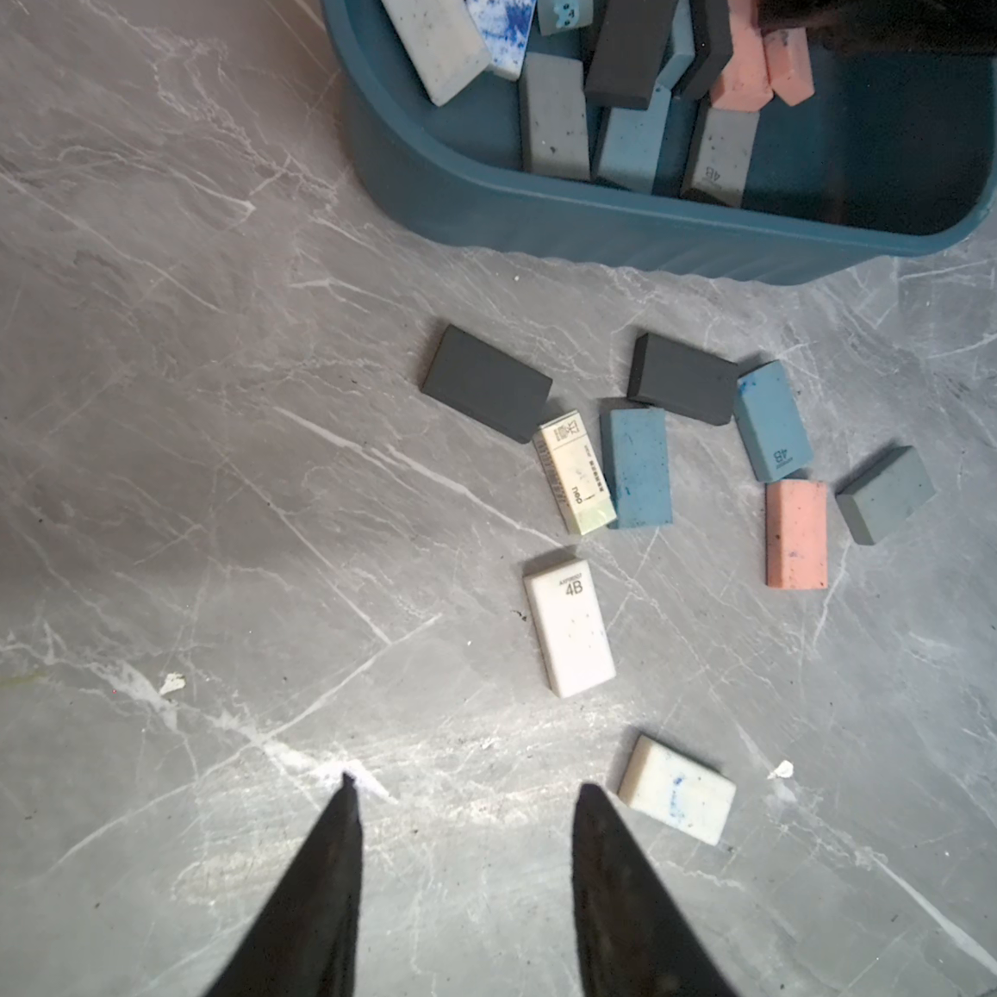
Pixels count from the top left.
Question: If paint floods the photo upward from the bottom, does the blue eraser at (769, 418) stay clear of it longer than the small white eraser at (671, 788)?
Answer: yes

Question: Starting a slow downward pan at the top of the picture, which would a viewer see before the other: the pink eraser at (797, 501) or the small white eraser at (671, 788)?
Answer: the pink eraser

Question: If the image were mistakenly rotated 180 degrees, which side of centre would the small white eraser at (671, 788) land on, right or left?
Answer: left

